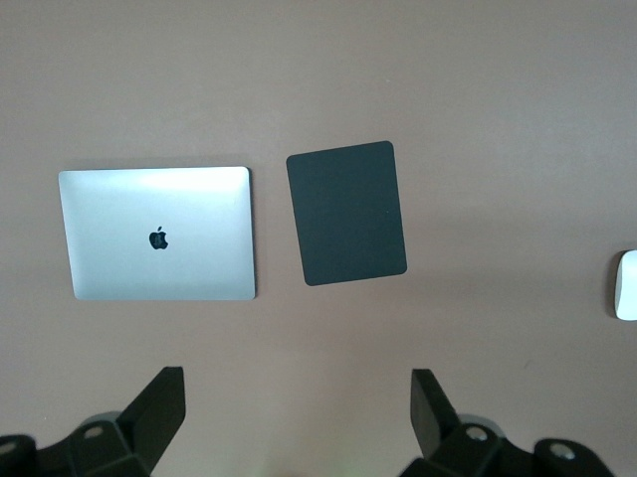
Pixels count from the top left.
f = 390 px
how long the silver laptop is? 30.4 cm.
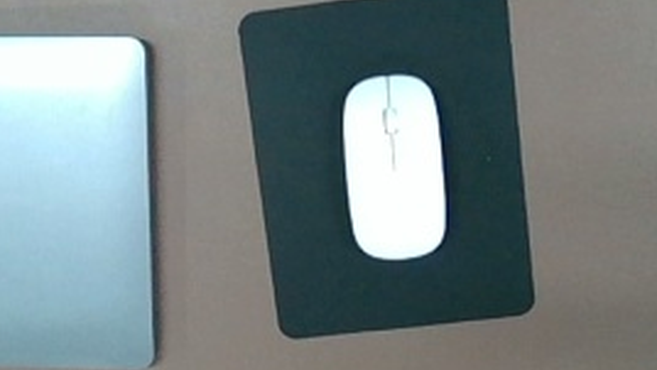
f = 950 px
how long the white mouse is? 11.2 cm.
